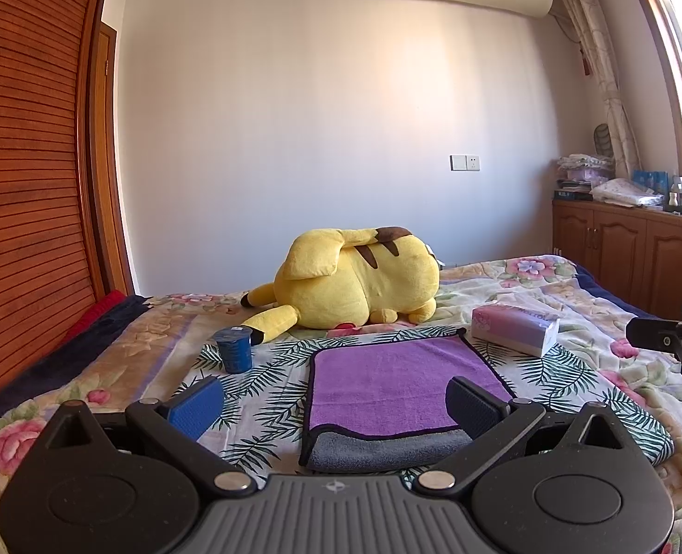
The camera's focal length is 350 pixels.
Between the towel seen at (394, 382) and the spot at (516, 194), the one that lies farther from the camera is the spot at (516, 194).
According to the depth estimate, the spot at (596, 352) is 0.5 metres from the camera.
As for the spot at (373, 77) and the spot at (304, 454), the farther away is the spot at (373, 77).
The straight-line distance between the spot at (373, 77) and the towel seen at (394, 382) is 1.6 metres.
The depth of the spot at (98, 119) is 1.3 metres.
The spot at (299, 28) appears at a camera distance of 1.5 metres.
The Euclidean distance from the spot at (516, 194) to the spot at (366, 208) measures 0.8 metres.
